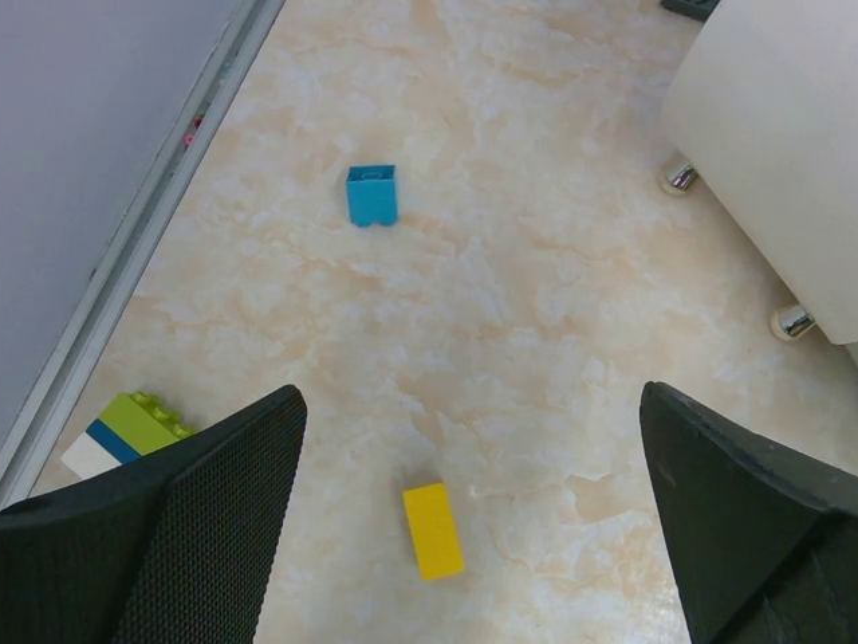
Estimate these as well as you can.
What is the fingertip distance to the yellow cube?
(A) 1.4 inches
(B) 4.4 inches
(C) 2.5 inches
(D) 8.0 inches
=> (D)
